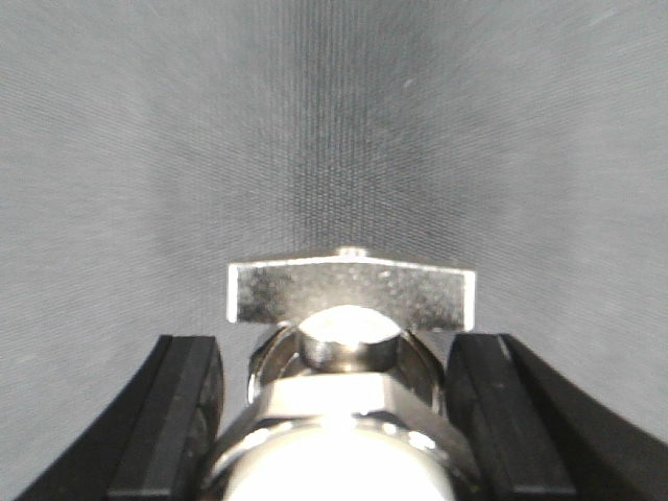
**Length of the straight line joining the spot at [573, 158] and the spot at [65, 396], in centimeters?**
25 centimeters

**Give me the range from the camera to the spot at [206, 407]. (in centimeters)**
9 centimeters

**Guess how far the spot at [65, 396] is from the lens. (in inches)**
9 inches

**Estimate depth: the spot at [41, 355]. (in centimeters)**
24 centimeters

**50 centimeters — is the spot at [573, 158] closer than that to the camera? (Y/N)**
Y

